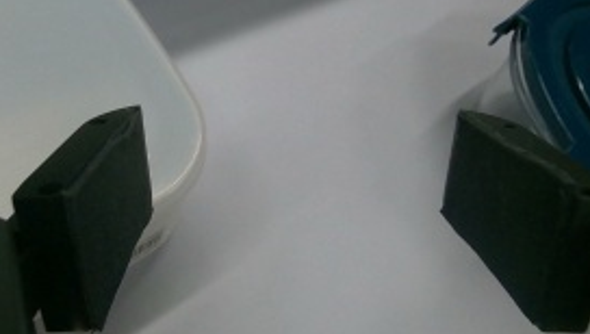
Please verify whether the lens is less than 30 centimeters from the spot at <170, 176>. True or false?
True.
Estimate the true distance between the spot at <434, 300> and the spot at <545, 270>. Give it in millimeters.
Around 139 millimeters, point to point.
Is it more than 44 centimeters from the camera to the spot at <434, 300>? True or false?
False.
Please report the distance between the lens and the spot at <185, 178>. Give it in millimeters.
It's about 138 millimeters away.
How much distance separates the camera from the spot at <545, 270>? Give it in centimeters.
Approximately 8.1 centimeters.
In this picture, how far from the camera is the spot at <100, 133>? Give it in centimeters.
Roughly 8.8 centimeters from the viewpoint.
